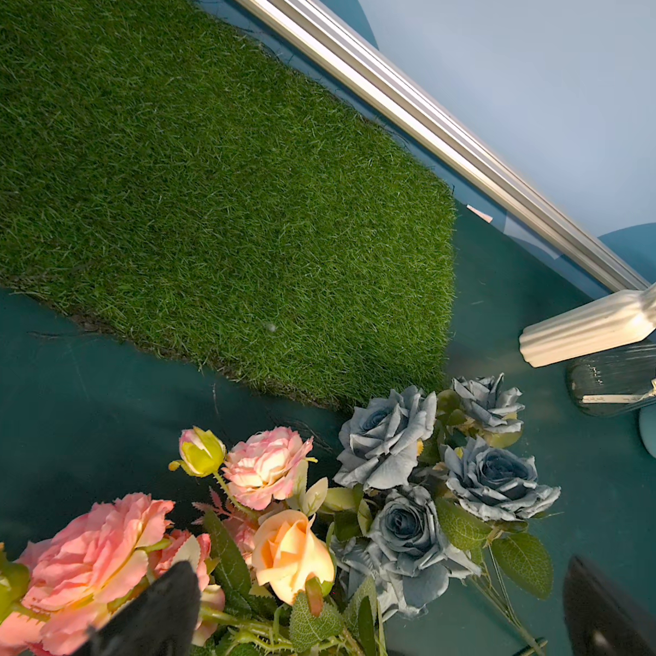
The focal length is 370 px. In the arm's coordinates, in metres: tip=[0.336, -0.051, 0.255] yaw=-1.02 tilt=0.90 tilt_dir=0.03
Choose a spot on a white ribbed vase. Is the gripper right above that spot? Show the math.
White ribbed vase: pixel (615, 322)
Where the gripper would land: (233, 507)
Gap right in the image ≈ 0.377 m
Gap up in the image ≈ 0.170 m
Image right, in the arm's axes = (cos(yaw), sin(yaw)) = (cos(-1.02), sin(-1.02)) = (0.523, -0.852)
Image up, in the arm's axes = (-sin(yaw), cos(yaw)) = (0.852, 0.523)
Move = gap right × image right + gap up × image up = 0.377 × (0.523, -0.852) + 0.170 × (0.852, 0.523) = (0.342, -0.232) m
Target = tip + move = (0.336, -0.051) + (0.342, -0.232) = (0.678, -0.283) m
Distance to move = √(0.342² + (-0.232)²) = 0.413 m
Lined up (within 0.02 m)? 0.413 ≥ 0.02, so no
